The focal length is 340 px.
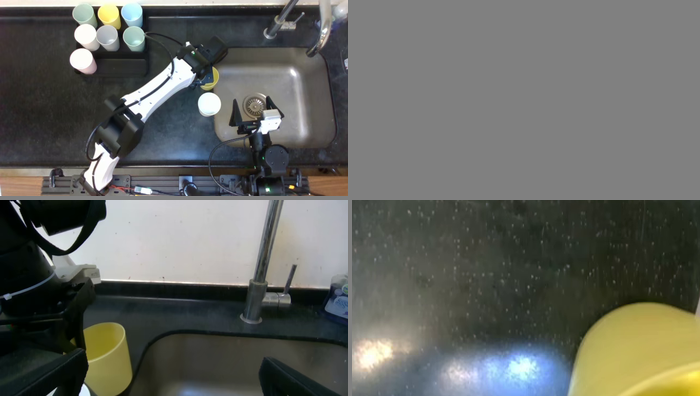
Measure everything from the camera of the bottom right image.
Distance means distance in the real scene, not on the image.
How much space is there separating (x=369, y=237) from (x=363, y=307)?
2.8cm

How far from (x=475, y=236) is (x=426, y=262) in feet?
0.07

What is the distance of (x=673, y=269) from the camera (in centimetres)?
14.7

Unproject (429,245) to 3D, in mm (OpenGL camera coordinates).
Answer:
(-38, 20, -139)

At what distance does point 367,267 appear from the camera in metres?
0.14

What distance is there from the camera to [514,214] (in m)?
0.14

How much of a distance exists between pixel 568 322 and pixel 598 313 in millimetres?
14

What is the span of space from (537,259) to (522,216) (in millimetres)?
18

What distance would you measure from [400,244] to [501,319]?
0.162 feet

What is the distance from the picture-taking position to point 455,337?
14.6 centimetres

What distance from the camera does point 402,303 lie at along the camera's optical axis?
142 mm

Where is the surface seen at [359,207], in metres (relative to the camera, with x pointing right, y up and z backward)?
(-0.062, 0.034, -0.135)

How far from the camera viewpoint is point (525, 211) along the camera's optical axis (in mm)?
139

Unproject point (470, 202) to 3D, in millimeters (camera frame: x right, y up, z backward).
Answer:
(-21, 37, -137)

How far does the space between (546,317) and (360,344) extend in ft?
0.26

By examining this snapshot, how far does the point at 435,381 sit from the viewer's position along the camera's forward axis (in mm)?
149

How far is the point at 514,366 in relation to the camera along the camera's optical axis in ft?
0.49

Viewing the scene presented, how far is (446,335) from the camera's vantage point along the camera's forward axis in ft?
0.48
